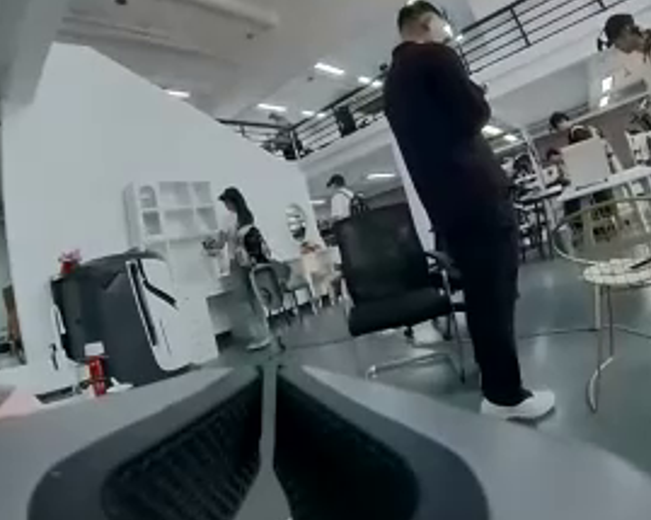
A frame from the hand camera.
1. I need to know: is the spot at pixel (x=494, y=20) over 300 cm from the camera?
yep
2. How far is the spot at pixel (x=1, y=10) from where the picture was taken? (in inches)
51.8
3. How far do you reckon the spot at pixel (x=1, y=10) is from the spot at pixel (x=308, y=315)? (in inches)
166.2
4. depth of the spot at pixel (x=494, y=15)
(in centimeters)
473.2
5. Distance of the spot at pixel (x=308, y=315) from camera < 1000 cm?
yep
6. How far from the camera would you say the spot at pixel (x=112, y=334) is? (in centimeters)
199.8
